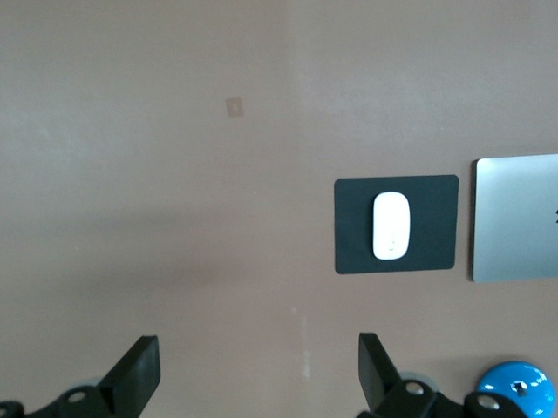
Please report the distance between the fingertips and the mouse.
44.0 centimeters
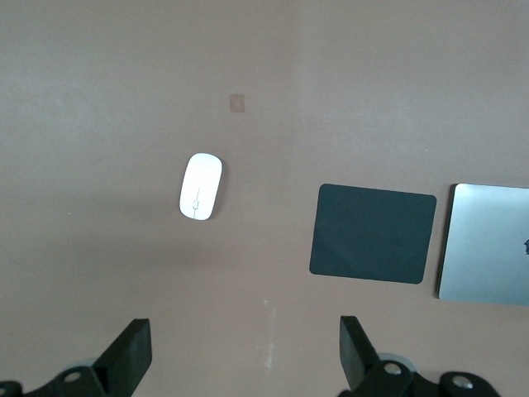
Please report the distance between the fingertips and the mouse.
39.5 centimeters
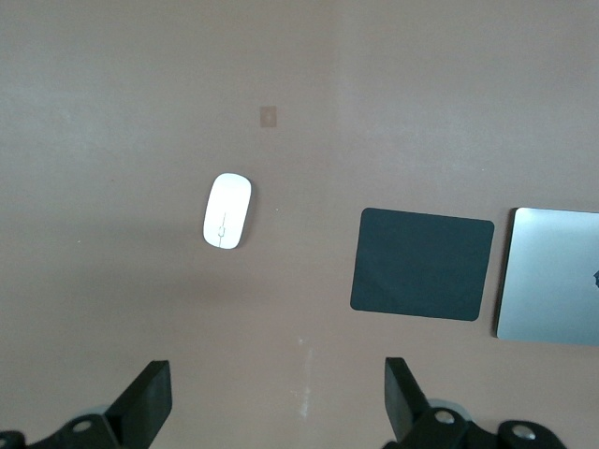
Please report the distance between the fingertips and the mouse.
39.8 centimeters
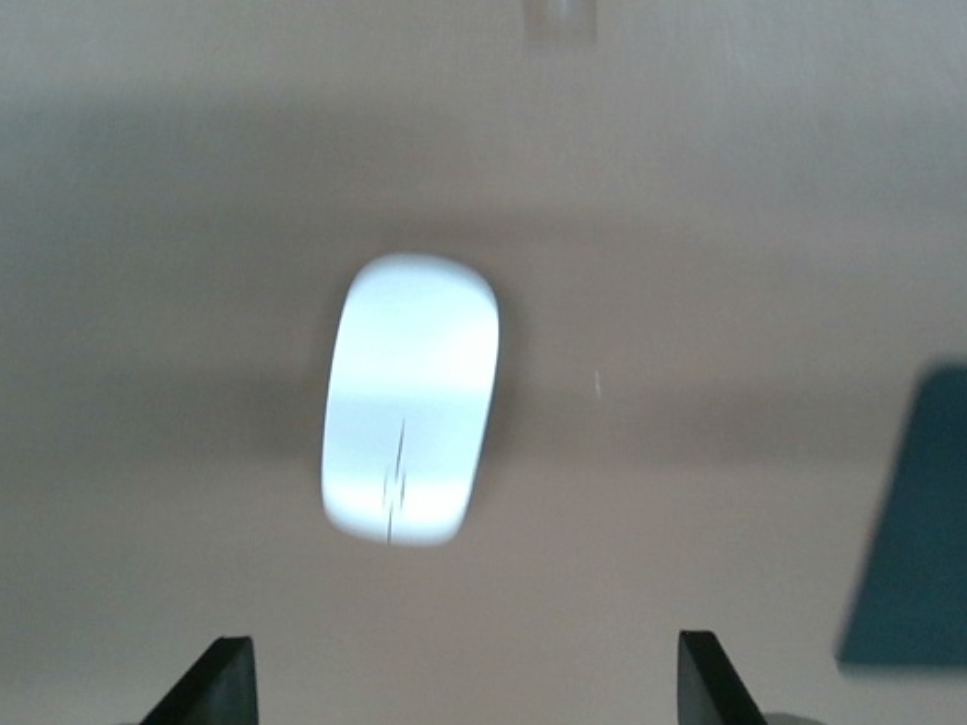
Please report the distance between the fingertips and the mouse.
11.9 centimeters
